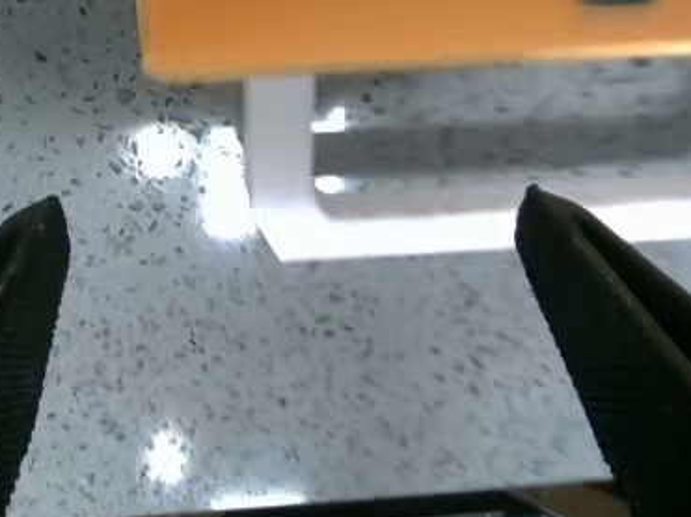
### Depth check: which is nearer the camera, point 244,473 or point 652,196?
point 652,196

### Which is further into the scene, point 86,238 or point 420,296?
point 420,296

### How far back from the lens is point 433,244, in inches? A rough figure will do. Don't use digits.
six inches

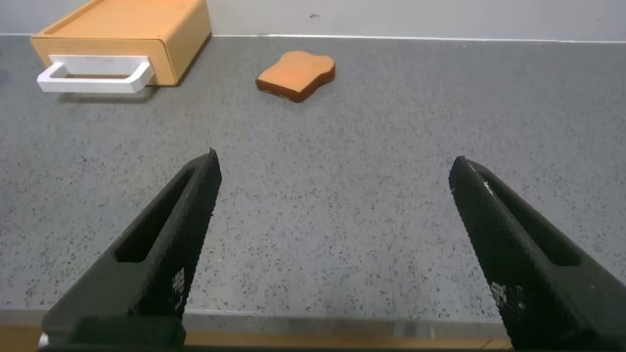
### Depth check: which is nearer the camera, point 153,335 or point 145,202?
point 153,335

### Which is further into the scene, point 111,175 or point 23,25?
point 23,25

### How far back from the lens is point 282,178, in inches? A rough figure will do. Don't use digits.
fourteen inches

